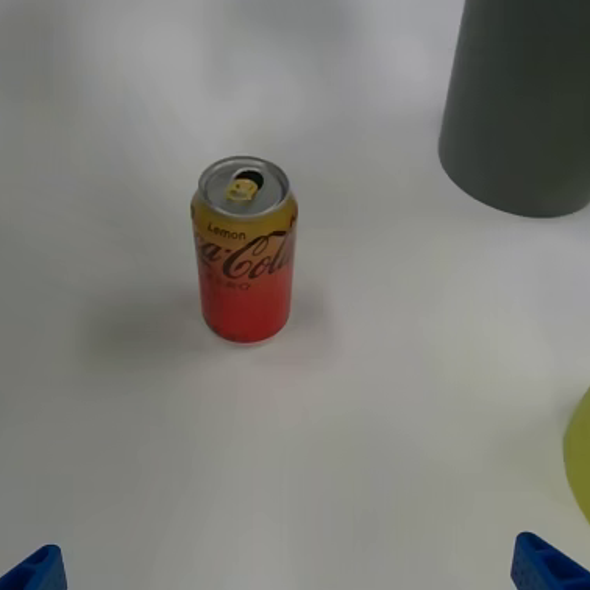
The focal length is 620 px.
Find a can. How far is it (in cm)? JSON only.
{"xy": [244, 223], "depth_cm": 35.4}
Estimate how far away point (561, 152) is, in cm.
48.6
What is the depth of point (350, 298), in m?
0.49
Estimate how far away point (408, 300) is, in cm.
48.9
